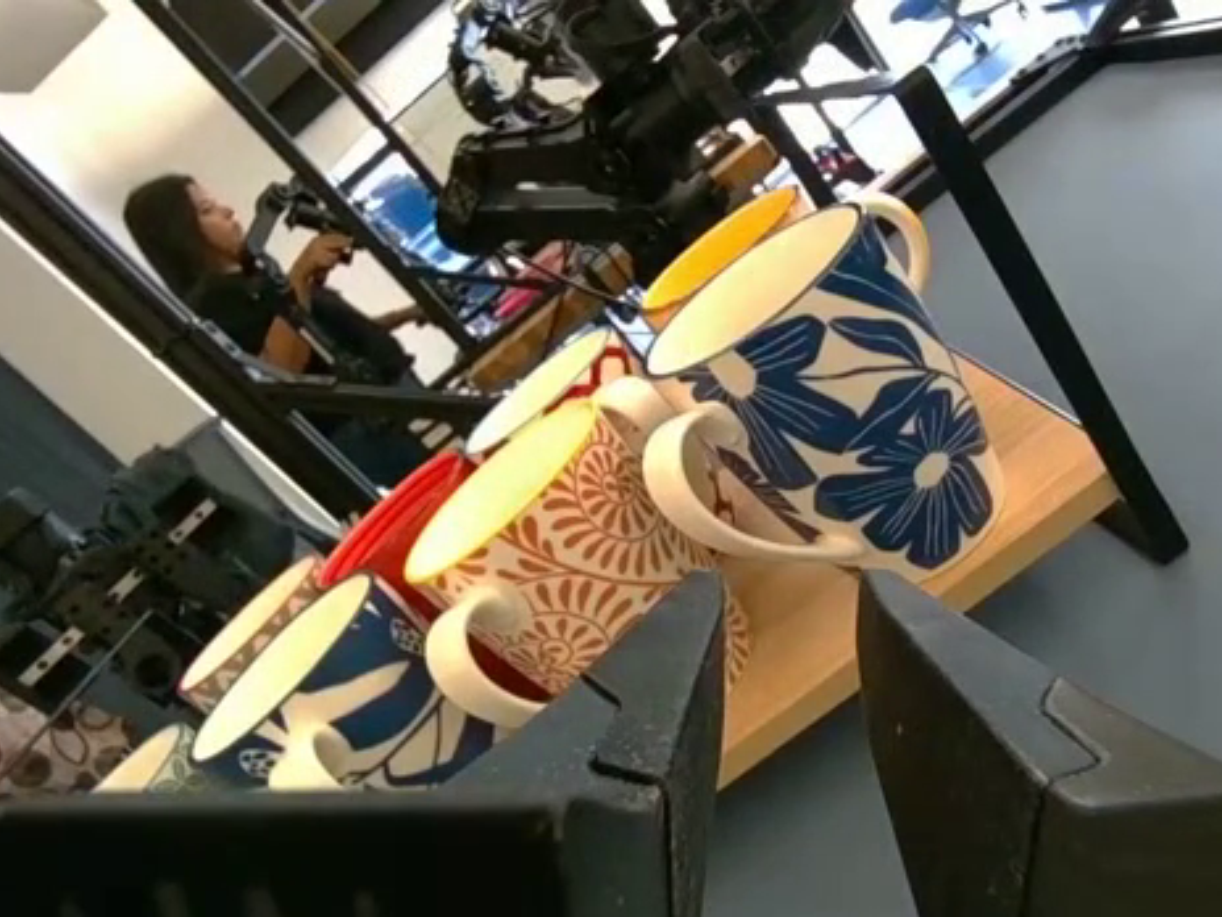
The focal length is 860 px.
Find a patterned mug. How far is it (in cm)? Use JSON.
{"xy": [799, 357], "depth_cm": 23.7}
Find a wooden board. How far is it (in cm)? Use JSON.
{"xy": [799, 681], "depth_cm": 28.3}
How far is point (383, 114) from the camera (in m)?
3.327
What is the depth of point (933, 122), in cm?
22.5
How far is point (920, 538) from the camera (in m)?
0.275
